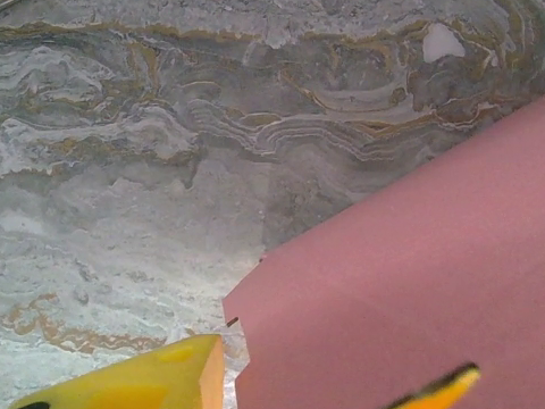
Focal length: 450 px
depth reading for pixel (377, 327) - 8.3 centimetres
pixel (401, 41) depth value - 20.3 centimetres
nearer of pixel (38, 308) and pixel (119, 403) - pixel (119, 403)
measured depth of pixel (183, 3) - 18.5 centimetres
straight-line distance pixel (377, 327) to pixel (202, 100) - 13.5 centimetres
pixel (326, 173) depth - 20.0 centimetres
